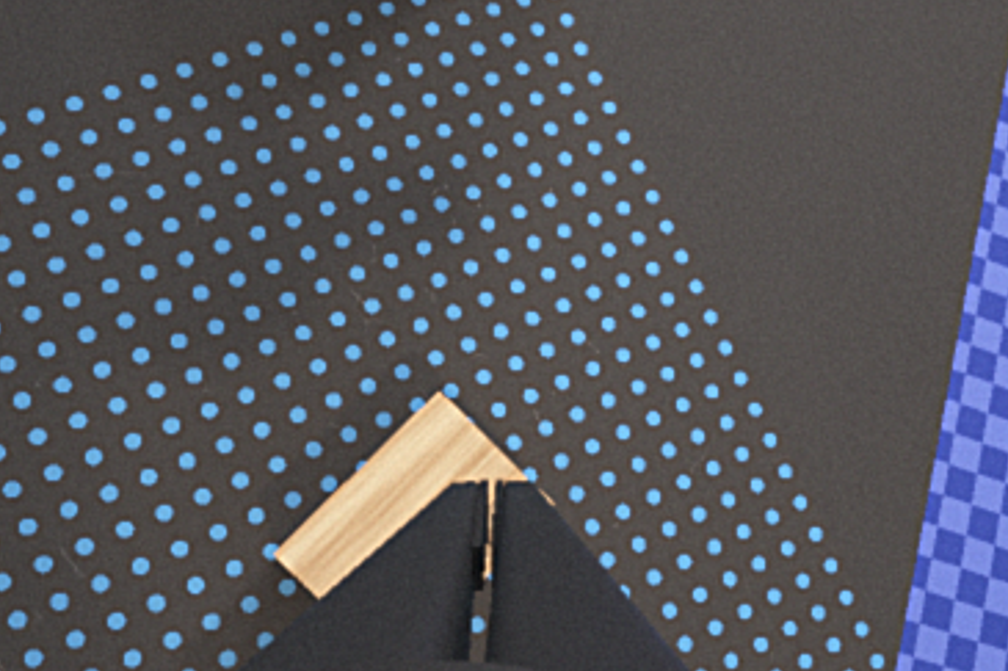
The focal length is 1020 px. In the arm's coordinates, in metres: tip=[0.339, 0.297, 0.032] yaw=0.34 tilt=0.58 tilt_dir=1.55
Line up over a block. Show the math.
Block: pixel (393, 492)
Going straight down, the gripper lands at: (416, 541)
Gap right in the picture ≈ -0.006 m
Gap up in the picture ≈ 0.013 m
Picture right, in the arm's axes = (cos(yaw), sin(yaw)) = (cos(0.34), sin(0.34)) = (0.943, 0.333)
Picture up, in the arm's axes = (-sin(yaw), cos(yaw)) = (-0.333, 0.943)
Move = gap right × picture right + gap up × picture up = -0.006 × (0.943, 0.333) + 0.013 × (-0.333, 0.943) = (-0.010, 0.010) m
New position = tip + move = (0.339, 0.297) + (-0.010, 0.010) = (0.329, 0.307) m
Length of the move = √((-0.010)² + 0.010²) = 0.014 m
Lined up before the move (within 0.02 m)? 0.014 < 0.02, so yes
